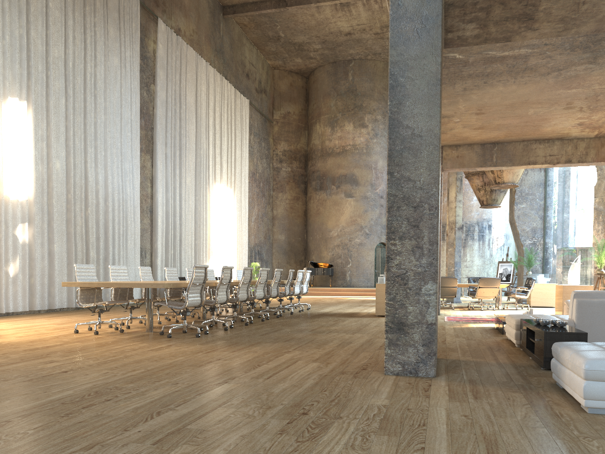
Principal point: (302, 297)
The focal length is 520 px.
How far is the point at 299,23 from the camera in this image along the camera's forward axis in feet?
72.2

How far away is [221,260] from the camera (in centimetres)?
2051

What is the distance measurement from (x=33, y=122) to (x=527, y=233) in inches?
580

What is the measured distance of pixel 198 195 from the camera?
18.4 meters

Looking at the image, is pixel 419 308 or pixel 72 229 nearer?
pixel 419 308

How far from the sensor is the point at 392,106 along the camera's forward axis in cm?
451

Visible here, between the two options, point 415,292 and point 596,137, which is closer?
point 415,292

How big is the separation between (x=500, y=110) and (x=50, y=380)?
336 inches

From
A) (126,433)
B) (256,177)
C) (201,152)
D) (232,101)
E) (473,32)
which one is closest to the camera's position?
(126,433)

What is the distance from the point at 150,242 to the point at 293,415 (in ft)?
44.8

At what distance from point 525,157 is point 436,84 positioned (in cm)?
795

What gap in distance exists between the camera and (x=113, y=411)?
10.8 feet

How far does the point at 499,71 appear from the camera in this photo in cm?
752

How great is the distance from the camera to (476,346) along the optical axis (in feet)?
21.5

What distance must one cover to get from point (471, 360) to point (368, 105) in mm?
22670

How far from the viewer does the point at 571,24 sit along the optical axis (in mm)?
4896

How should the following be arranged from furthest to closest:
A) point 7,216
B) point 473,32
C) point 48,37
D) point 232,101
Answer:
point 232,101 > point 48,37 > point 7,216 > point 473,32

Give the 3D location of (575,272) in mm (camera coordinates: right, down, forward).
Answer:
(14894, -1334, 28361)

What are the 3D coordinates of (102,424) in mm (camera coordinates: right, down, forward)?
(-1155, 736, 2999)

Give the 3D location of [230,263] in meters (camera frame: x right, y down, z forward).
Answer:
(-2.97, -1.40, 21.52)

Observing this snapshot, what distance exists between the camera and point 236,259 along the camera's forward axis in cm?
2184

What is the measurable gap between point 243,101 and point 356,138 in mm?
6182

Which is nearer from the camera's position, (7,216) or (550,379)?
(550,379)
